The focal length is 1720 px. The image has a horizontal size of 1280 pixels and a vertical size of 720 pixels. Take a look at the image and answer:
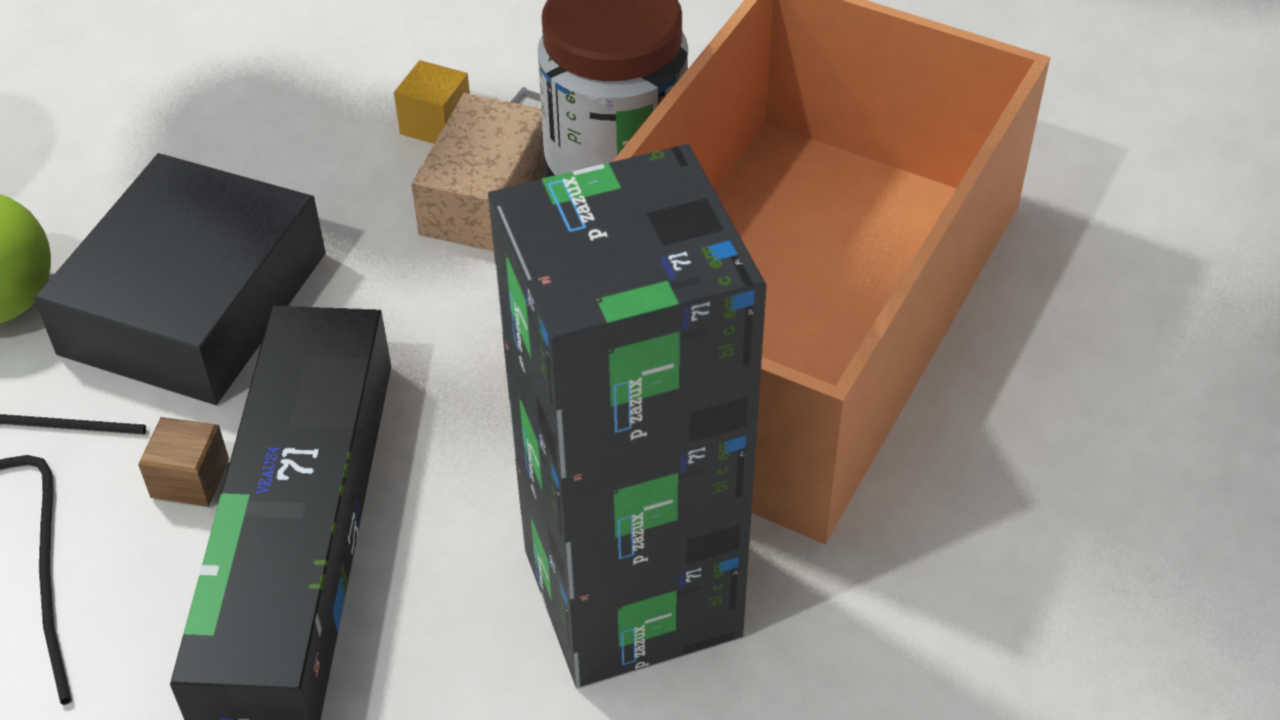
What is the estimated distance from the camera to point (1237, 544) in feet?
2.228

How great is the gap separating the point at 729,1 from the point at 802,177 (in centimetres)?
14.3

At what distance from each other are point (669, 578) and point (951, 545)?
0.135 m

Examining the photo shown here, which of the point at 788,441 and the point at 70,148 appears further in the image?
the point at 70,148

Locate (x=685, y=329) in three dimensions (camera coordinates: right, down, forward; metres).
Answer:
(0.013, -0.009, 0.510)

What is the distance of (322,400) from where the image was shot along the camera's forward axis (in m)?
0.683

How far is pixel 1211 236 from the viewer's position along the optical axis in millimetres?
793

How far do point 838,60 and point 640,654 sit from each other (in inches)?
12.05

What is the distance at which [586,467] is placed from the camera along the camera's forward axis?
542 mm

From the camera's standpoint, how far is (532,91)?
0.860 metres

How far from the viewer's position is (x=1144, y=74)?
34.22 inches

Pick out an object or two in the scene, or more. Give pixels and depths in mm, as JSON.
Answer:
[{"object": "bin", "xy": [849, 210], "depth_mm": 802}]

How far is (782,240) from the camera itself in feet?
2.588

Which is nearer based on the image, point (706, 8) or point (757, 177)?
point (757, 177)

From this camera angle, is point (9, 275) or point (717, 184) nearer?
point (9, 275)

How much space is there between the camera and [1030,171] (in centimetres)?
82.3

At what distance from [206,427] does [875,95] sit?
1.104ft

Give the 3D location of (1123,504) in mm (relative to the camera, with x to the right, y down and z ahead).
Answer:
(194, 58, 692)
